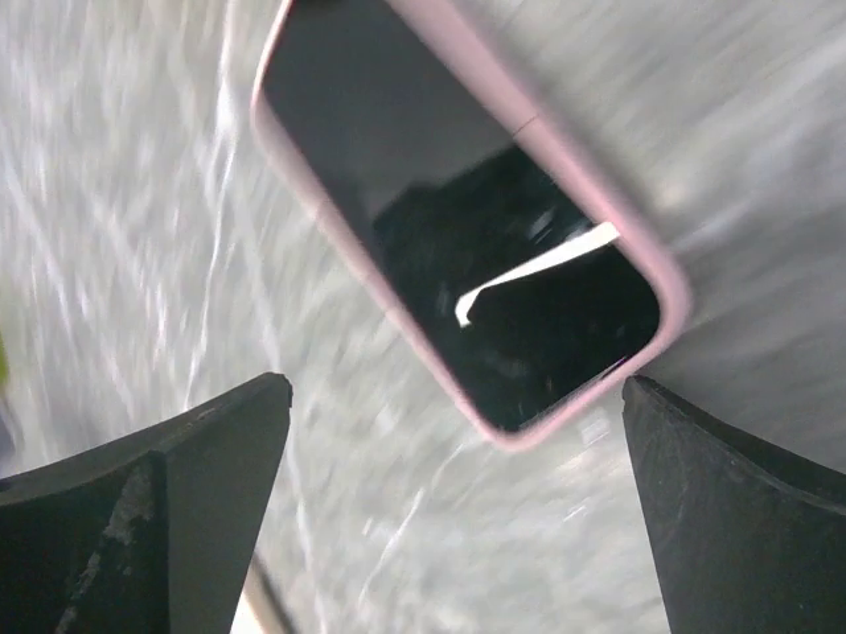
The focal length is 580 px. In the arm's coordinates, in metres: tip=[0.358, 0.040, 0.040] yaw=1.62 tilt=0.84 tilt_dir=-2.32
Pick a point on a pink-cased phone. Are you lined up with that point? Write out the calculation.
Pink-cased phone: pixel (460, 225)
Spot straight below the gripper: (496, 364)
Offset right in the image ≈ -0.014 m
Offset up in the image ≈ 0.039 m
Image right, in the arm's axes = (cos(yaw), sin(yaw)) = (cos(1.62), sin(1.62)) = (-0.049, 0.999)
Image up, in the arm's axes = (-sin(yaw), cos(yaw)) = (-0.999, -0.049)
Move = offset right * image right + offset up * image up = -0.014 * (-0.049, 0.999) + 0.039 * (-0.999, -0.049) = (-0.038, -0.016) m
New position = tip + move = (0.358, 0.040) + (-0.038, -0.016) = (0.320, 0.024) m
Length of the move = sqrt((-0.038)^2 + (-0.016)^2) = 0.041 m
Lined up (within 0.02 m)? 0.041 >= 0.02, so no
